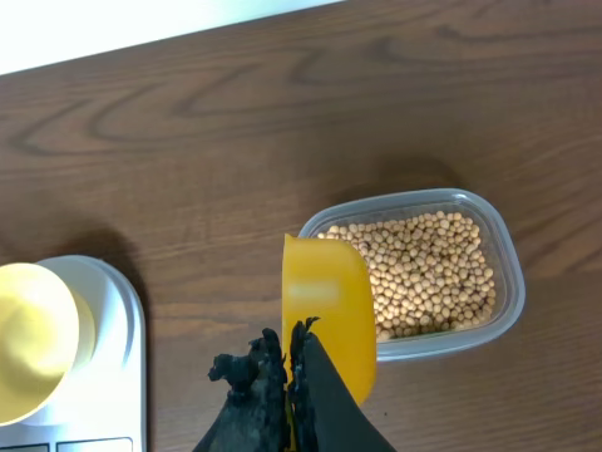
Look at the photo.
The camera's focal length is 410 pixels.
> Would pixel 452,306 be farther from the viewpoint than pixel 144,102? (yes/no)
No.
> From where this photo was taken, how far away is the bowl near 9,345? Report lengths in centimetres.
33.5 cm.
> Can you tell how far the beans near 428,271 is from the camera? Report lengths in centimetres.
32.5 cm.
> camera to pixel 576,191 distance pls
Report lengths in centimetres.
39.1 cm.
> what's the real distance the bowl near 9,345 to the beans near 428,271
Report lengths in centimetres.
35.8 cm.
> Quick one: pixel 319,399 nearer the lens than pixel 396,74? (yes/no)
Yes.
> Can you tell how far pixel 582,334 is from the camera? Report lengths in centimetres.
35.3 cm.
